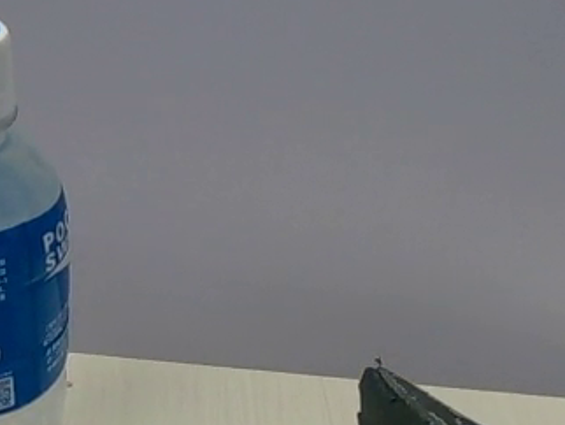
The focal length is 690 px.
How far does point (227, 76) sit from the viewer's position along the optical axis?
1.177 feet

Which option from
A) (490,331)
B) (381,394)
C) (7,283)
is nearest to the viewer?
(381,394)

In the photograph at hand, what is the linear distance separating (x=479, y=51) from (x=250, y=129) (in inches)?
4.61

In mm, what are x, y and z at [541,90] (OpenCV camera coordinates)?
(125, -58, 359)

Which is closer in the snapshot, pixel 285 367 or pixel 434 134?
pixel 434 134

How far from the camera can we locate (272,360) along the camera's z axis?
0.45 meters

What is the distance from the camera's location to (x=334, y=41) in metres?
0.35

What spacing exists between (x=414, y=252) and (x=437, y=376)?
0.10 metres

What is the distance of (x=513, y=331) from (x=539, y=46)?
173mm

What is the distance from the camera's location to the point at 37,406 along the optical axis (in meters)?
0.21

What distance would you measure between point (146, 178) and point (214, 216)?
0.04 metres

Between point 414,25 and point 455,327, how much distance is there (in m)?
0.19

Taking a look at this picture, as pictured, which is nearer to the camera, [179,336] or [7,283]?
[7,283]

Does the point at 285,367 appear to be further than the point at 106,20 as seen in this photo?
Yes

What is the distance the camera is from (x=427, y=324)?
431 millimetres

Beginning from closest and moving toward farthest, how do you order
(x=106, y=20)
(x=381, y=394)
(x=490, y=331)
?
(x=381, y=394) < (x=106, y=20) < (x=490, y=331)

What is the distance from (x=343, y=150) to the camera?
1.237ft

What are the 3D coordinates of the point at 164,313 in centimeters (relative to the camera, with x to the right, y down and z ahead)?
(-7.6, 6.5, 43.6)

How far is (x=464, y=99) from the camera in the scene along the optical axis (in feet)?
1.19

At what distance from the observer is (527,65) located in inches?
13.92

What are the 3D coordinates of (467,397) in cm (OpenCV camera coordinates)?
(10.7, 10.8, 40.3)

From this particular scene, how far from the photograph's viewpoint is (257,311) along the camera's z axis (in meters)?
0.43

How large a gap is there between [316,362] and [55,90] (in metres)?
0.23
